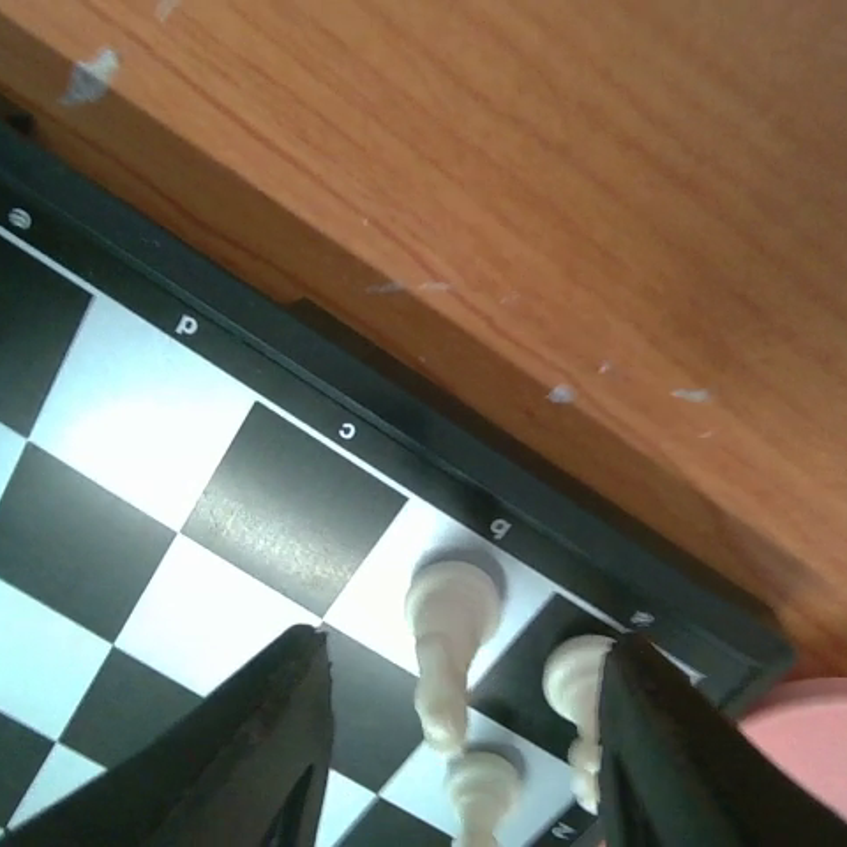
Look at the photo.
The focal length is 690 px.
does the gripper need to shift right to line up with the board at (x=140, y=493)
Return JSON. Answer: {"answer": false}
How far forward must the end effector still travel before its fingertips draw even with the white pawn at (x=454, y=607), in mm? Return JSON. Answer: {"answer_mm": 22}
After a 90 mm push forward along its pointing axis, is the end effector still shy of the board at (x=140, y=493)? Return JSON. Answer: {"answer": false}
